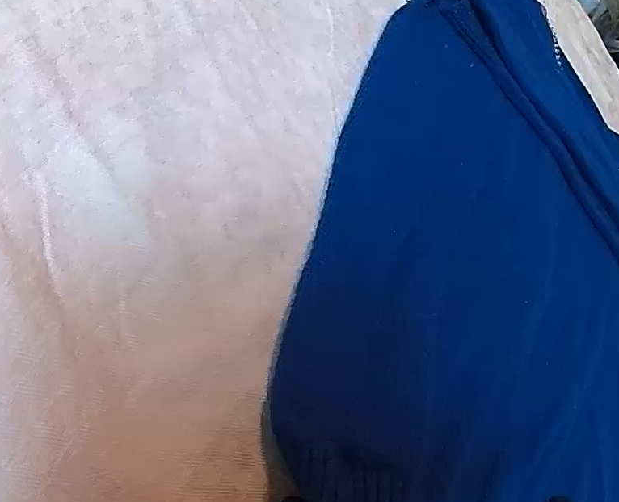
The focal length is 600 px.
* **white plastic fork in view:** No
* **Euclidean the pink blanket at (32,152)–the spot at (318,392):** 10.1 cm
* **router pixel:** Router not found
* **direct distance the spot at (611,260)–the spot at (239,344):** 36.5 cm
* **camera depth of the spot at (504,241):** 29.0 cm
